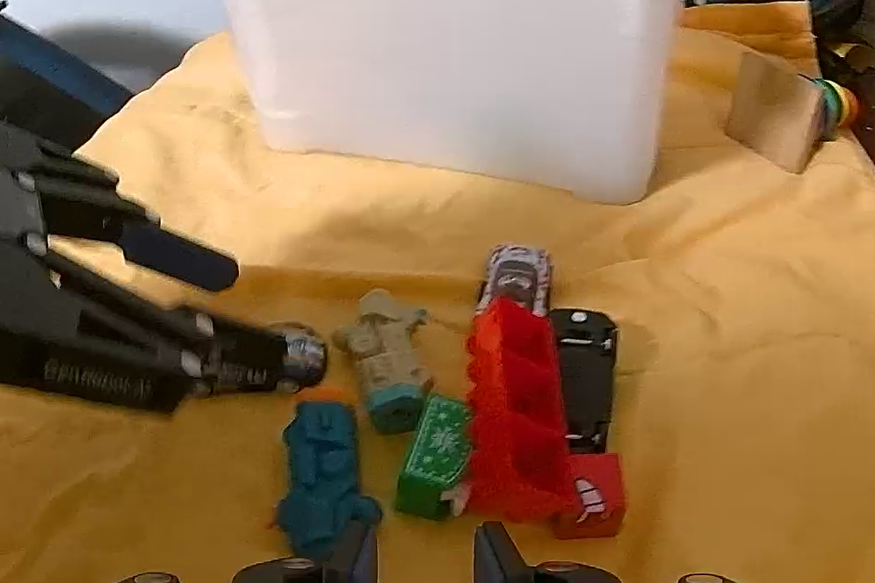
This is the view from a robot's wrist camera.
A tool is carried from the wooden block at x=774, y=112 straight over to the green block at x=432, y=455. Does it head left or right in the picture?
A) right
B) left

B

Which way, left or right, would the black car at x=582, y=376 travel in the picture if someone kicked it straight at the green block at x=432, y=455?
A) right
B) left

B

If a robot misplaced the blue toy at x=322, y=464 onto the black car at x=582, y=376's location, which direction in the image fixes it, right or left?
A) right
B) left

B

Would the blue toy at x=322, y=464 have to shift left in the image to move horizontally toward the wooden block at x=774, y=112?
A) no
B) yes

A

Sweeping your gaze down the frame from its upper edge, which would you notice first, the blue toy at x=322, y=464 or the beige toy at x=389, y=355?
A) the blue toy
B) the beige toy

B

